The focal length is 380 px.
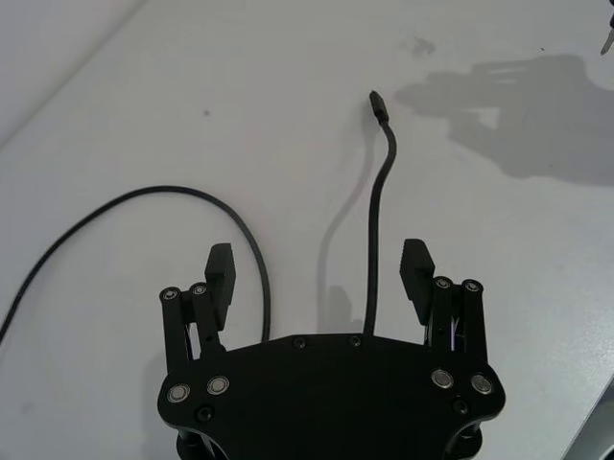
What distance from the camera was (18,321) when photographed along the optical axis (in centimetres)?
27.6

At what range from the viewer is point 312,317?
243 mm

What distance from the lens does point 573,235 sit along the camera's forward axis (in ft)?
0.765

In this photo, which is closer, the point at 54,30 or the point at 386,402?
the point at 386,402

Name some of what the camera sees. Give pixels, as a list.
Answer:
- data cable (382,182)

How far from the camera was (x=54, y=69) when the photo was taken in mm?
357

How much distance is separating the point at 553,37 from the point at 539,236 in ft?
0.600

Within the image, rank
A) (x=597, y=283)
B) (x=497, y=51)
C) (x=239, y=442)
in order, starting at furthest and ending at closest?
(x=497, y=51) → (x=597, y=283) → (x=239, y=442)

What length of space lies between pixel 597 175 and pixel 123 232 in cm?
34.3

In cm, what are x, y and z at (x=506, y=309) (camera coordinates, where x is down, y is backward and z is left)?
(5.1, -22.4, -11.8)

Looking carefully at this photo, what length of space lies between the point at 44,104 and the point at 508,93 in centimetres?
41.8

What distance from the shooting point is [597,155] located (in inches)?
10.11

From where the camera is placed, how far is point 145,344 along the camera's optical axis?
25.7 cm

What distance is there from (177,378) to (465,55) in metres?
0.316

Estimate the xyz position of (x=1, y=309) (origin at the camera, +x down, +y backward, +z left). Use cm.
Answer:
(6.4, -28.1, 23.1)

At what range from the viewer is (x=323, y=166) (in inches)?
11.49

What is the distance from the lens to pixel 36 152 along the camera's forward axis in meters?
0.357
